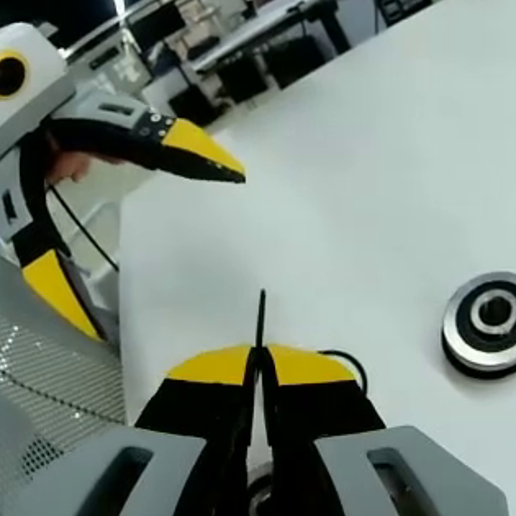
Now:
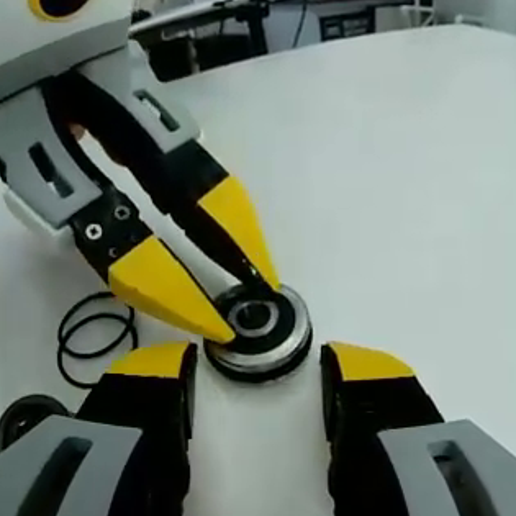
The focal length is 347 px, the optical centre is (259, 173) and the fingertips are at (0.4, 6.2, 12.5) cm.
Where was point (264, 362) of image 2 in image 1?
[512, 360]
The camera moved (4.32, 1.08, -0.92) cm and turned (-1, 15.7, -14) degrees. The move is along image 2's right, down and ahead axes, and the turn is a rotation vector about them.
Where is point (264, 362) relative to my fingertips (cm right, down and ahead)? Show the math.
Same point in image 1: (512, 360)
Lens distortion: too large to triangulate
Depth by eye ≈ 10.9 cm
Right of the camera ≈ 0.2 cm
Down from the camera ≈ 6.6 cm
From the fingertips = (right, down, depth) - fingertips = (0.2, 6.6, 10.9) - (0.4, 6.2, 12.5) = (-0.2, 0.4, -1.6) cm
Would closing now pinch that exact spot? yes
